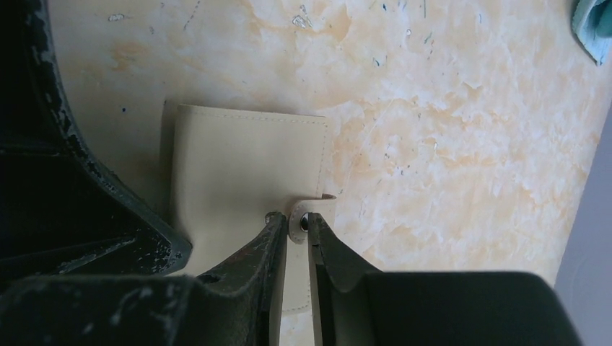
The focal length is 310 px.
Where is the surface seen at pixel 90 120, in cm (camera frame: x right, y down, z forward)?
(-8.8, -2.3, 12.6)

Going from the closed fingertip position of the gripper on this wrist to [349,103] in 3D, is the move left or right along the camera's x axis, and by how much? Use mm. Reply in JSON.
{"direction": "right", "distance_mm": 31}

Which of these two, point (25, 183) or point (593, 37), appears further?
point (593, 37)

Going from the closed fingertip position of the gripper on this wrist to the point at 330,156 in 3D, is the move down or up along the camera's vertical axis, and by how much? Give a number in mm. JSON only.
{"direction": "up", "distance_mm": 32}

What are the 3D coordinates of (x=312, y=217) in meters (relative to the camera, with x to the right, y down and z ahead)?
(0.003, 0.018, 0.134)

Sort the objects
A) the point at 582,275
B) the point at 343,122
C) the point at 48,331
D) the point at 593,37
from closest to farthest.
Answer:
the point at 48,331
the point at 343,122
the point at 593,37
the point at 582,275

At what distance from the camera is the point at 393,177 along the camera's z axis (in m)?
0.22

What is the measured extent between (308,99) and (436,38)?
117mm

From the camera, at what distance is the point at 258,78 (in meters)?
0.16

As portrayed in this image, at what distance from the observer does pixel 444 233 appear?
0.26m

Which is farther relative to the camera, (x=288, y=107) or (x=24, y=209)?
(x=288, y=107)

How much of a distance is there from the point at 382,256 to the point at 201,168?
15.1cm

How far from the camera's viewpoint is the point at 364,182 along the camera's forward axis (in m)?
0.21

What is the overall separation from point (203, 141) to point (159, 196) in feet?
0.12

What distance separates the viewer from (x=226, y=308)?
0.05 metres

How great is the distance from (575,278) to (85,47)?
23.43 inches

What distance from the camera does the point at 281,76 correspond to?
16.6 cm

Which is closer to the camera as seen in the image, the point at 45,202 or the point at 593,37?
the point at 45,202

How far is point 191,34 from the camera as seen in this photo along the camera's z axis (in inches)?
5.54

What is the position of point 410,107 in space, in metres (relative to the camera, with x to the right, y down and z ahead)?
(0.073, -0.047, 0.219)

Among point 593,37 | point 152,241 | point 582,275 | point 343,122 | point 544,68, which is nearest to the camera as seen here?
point 152,241

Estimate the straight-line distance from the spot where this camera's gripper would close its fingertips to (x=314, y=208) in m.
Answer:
0.01

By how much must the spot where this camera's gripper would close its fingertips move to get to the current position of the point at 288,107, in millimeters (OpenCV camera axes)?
(-6, -57, 22)

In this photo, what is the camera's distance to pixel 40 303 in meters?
0.03

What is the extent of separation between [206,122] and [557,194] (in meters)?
0.42

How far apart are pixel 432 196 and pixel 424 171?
2.4 centimetres

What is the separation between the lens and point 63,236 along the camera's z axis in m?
0.09
